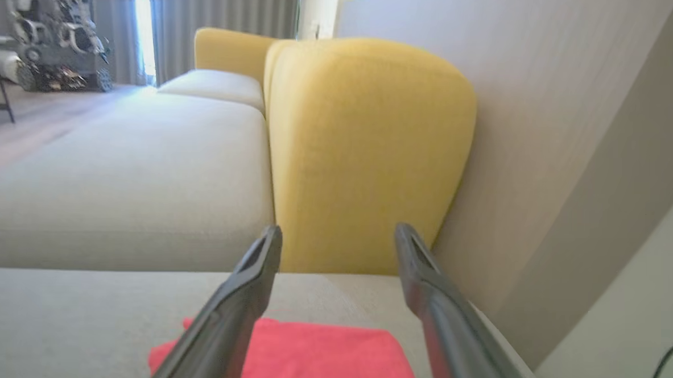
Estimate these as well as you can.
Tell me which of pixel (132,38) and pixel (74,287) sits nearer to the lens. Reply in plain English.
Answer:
Pixel (74,287) is the nearer one.
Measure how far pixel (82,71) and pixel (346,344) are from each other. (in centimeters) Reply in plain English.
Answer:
About 349.2 cm, straight-line.
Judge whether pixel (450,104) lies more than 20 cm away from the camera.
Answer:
yep
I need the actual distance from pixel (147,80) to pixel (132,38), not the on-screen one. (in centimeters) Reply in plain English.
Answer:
approx 40.8 cm
